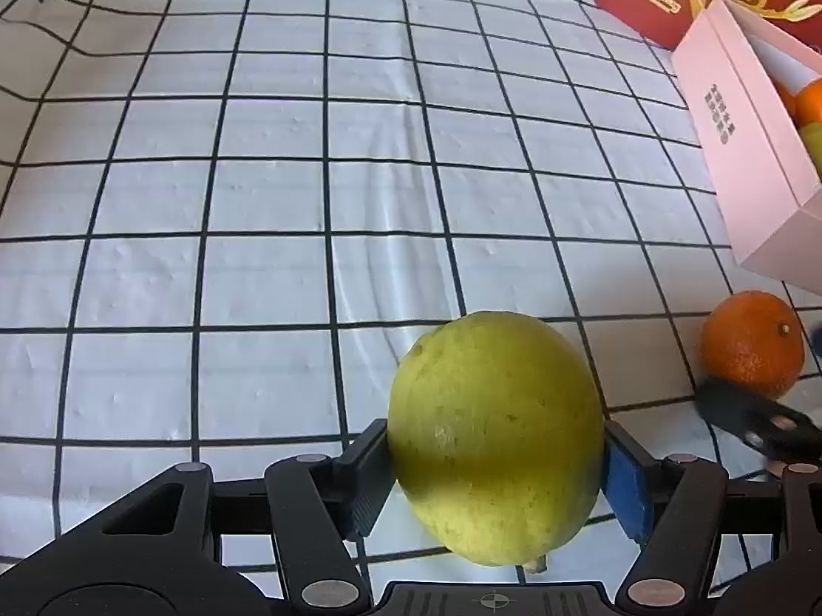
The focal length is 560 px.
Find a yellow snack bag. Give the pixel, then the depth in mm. no yellow snack bag in this image
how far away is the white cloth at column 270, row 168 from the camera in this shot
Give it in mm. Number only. 205
